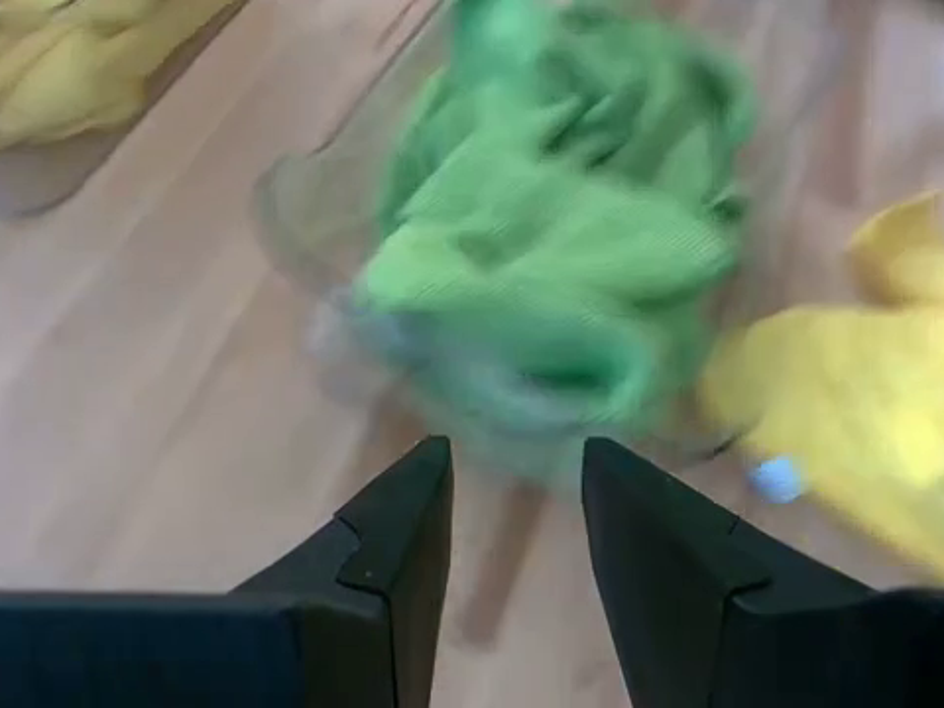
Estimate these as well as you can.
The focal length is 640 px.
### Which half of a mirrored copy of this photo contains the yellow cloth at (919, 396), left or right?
Left.

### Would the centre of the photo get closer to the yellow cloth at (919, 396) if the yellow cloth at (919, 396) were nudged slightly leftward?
Yes.

